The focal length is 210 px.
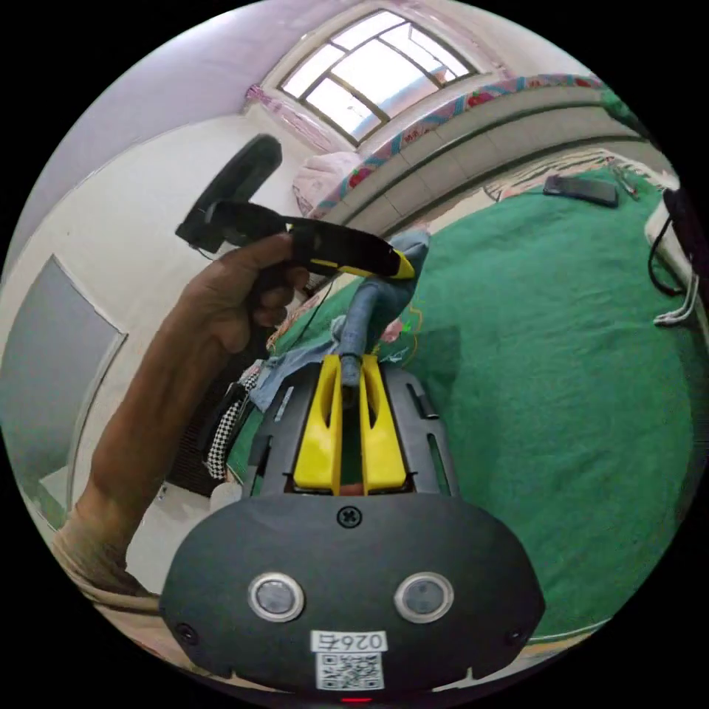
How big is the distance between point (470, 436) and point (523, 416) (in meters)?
0.072

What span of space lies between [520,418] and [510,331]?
0.442 ft

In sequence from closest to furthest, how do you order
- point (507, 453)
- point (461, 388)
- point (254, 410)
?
point (507, 453) < point (461, 388) < point (254, 410)

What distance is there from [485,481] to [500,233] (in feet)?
1.681

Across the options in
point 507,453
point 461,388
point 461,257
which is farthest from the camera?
point 461,257

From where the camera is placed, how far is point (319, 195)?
6.884 ft

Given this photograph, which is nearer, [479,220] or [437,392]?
[437,392]

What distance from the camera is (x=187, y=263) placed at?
4.598 feet

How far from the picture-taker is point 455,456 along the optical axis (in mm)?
229

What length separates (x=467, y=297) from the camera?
364 mm

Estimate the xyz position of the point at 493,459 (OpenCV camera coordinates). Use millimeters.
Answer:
(158, 116, 192)

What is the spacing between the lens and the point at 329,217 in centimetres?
140.8

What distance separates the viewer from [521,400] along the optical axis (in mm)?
203

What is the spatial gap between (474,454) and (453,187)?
59.15 inches

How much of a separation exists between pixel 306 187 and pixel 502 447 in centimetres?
311.0

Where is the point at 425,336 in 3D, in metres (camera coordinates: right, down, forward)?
(0.137, -0.045, 0.397)

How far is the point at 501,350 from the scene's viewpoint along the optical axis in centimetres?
25.8

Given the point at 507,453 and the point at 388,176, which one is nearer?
the point at 507,453

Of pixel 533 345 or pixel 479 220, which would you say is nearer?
pixel 533 345

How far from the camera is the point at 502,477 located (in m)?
0.173

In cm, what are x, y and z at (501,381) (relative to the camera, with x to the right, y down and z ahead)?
(19.3, 3.0, 23.6)

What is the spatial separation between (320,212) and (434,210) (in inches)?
34.18

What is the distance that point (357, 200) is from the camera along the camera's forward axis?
123.8cm
